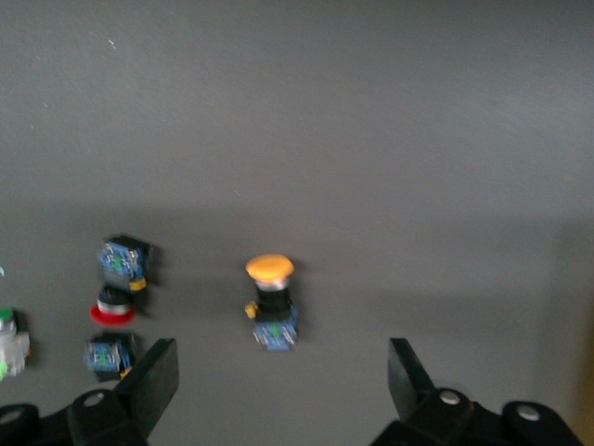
The estimated length of the yellow button is 4.2 centimetres.
